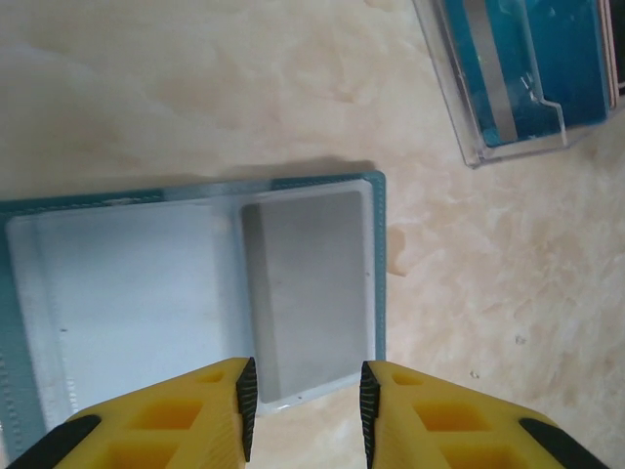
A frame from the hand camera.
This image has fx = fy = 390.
What's the distance from my viewpoint to point (x=207, y=335), in centimeters? Answer in JSON.
Answer: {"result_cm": 14.4}
Find the distance between point (x=424, y=47) and the camera. Give it in centimeters. Answer in JSON.
Answer: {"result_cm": 19.1}
So how far away from us is point (x=567, y=94) in this picture, in centimeters? Answer in JSON.
Answer: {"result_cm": 17.6}
How much distance lies between point (x=334, y=346) and point (x=424, y=47), point to point, in centimeters? Answer in JSON.
Answer: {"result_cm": 15.2}
does point (x=389, y=304) exceed 30 cm in distance from the camera
Answer in JSON.
Answer: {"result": false}
Compare the depth of point (x=334, y=346) and point (x=184, y=202); which is closer to the camera? Answer in JSON.
Answer: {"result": "point (x=184, y=202)"}
